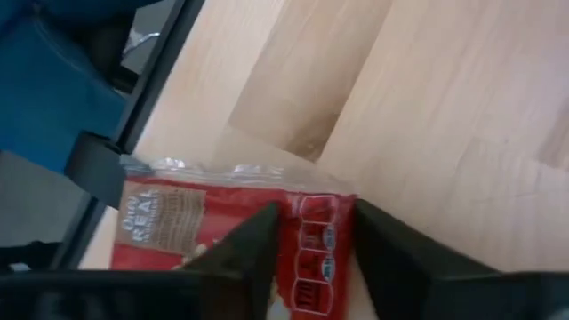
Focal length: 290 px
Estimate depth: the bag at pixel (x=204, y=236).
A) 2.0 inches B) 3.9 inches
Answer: B
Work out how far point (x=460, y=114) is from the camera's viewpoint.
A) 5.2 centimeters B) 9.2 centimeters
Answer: B
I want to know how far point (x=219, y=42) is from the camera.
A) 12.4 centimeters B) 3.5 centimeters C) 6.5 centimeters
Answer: A
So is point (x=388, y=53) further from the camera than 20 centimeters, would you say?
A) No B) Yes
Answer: A
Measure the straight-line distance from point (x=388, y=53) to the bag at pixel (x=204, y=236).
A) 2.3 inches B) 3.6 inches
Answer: B
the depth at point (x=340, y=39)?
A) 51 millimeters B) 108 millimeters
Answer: B
